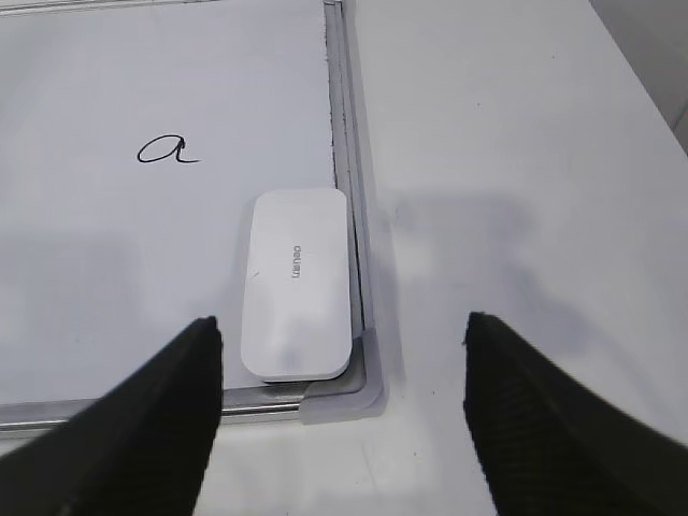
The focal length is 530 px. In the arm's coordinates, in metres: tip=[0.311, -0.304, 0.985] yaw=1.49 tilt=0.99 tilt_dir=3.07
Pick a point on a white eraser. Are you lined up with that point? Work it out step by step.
White eraser: at (298, 282)
Going straight down, the gripper lands at: (337, 478)
Gap right in the picture ≈ -0.023 m
Gap up in the picture ≈ 0.103 m
Picture right, in the arm's axes = (cos(yaw), sin(yaw)) = (cos(1.49), sin(1.49)) = (0.081, 0.997)
Picture up, in the arm's axes = (-sin(yaw), cos(yaw)) = (-0.997, 0.081)
Move = gap right × picture right + gap up × picture up = -0.023 × (0.081, 0.997) + 0.103 × (-0.997, 0.081) = (-0.105, -0.015) m
Goal = tip + move = (0.311, -0.304) + (-0.105, -0.015) = (0.206, -0.319) m
Length of the move = √((-0.105)² + (-0.015)²) = 0.106 m
Lined up (within 0.02 m)? 0.106 ≥ 0.02, so no
